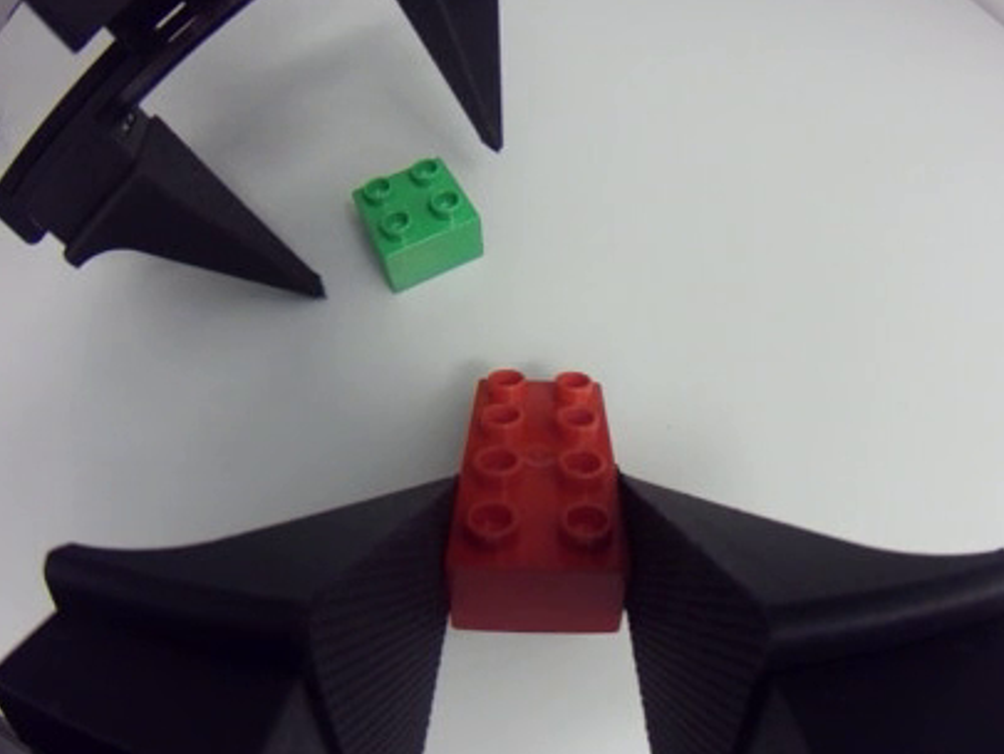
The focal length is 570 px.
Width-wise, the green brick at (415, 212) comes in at 3.0 cm.
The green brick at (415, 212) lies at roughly 16.6 cm from the camera.
